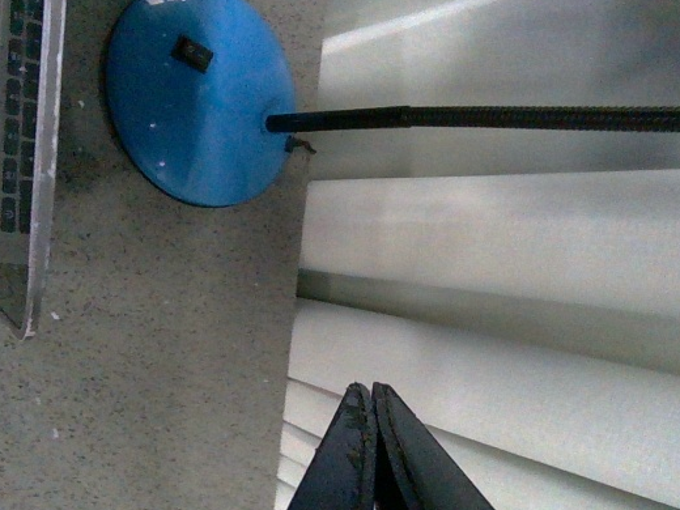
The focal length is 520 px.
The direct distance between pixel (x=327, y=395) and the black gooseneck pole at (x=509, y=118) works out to 24.3 cm.
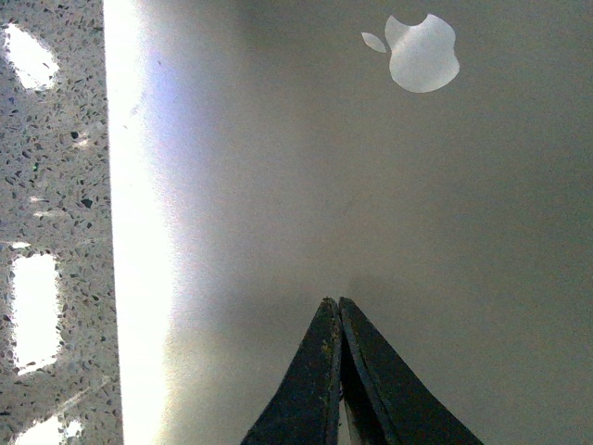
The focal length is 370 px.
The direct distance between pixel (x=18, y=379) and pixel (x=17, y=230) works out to 5.2 cm.
